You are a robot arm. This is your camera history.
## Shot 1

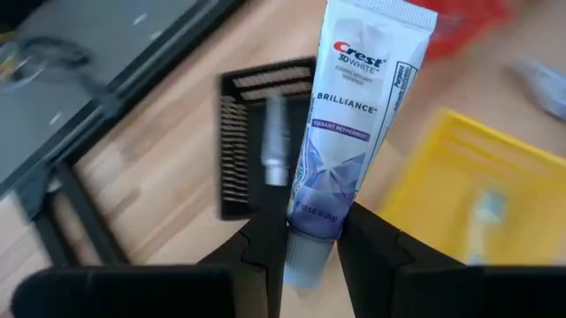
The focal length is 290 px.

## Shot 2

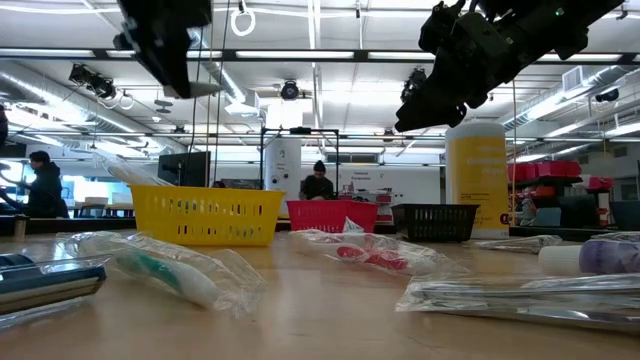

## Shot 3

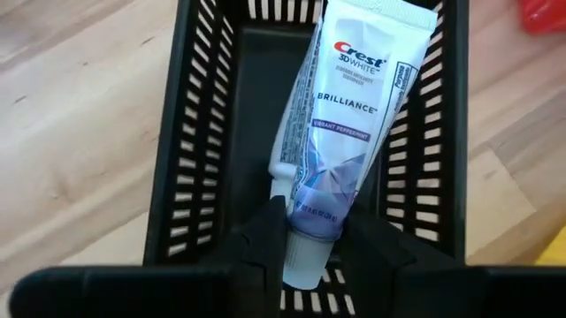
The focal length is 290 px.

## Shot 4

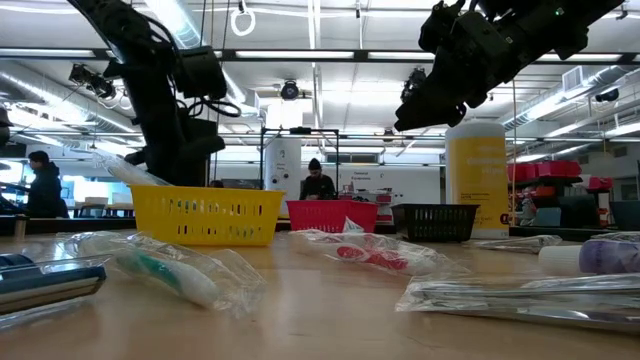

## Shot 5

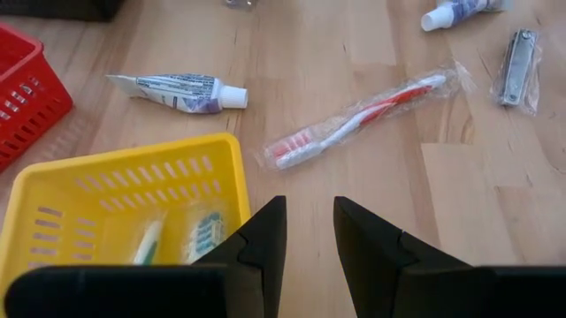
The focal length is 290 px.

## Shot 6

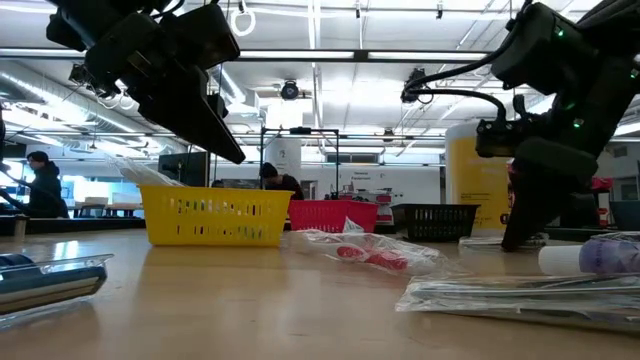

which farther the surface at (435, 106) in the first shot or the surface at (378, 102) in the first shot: the surface at (435, 106) in the first shot
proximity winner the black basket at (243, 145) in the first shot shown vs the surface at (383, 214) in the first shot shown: the surface at (383, 214) in the first shot shown
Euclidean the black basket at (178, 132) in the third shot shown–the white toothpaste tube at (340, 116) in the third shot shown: 6.2 cm
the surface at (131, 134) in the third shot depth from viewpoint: 15.6 cm
